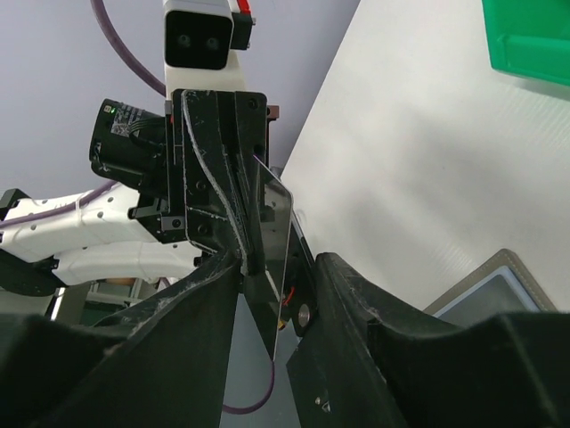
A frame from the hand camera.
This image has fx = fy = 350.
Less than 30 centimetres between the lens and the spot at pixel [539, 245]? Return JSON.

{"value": true}

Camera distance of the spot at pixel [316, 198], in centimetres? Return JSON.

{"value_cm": 51.7}

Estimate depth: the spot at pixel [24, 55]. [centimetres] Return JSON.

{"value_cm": 54.6}

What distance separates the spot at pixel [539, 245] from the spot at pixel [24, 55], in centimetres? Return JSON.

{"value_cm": 71.1}

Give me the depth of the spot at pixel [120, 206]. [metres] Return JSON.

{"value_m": 0.353}

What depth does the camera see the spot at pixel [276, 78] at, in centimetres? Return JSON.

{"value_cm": 67.0}

